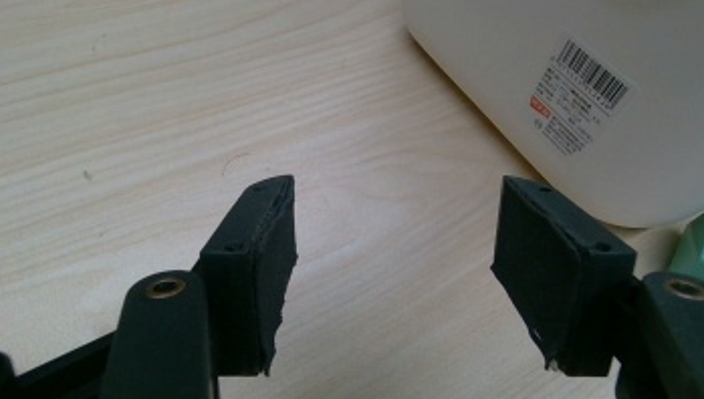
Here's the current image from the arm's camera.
From the lens, the bin at <579, 59> is about 5.2 inches away.
From the lens, the surface at <55, 131> is about 7.3 inches away.
From the lens, the surface at <166, 134> is about 7.4 inches away.
From the lens, the surface at <422, 140> is about 7.6 inches away.
From the lens, the surface at <347, 395> is about 5.3 inches away.
From the lens, the surface at <321, 91> is about 8.1 inches away.
The surface at <448, 13> is at a depth of 7.1 inches.
Measured from the camera, the surface at <579, 359> is 3.1 inches away.
